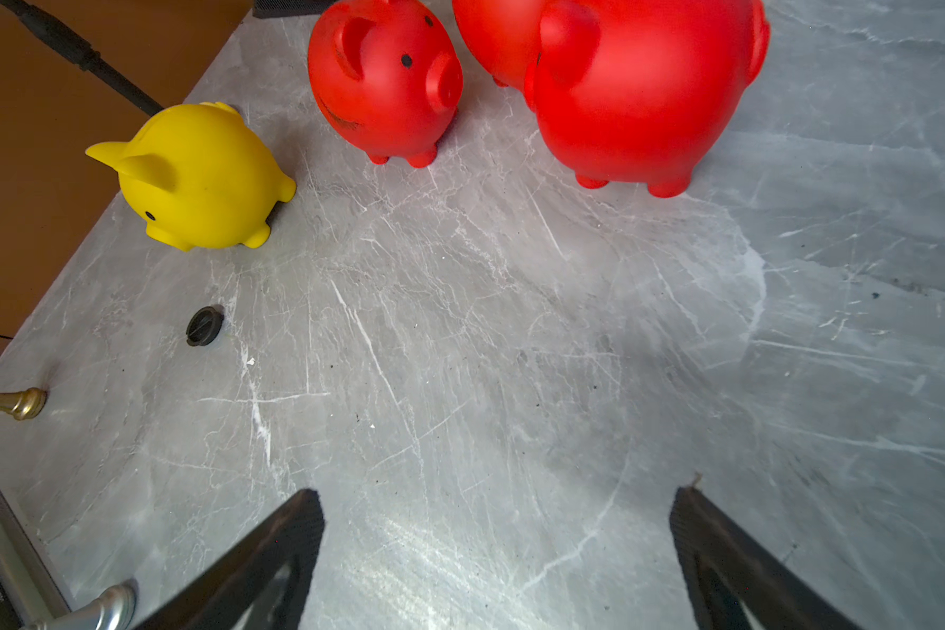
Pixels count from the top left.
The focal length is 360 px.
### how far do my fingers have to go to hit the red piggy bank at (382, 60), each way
0.080 m left, 0.119 m up, 0.224 m forward

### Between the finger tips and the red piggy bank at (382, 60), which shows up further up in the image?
the red piggy bank at (382, 60)

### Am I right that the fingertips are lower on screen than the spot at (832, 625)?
no

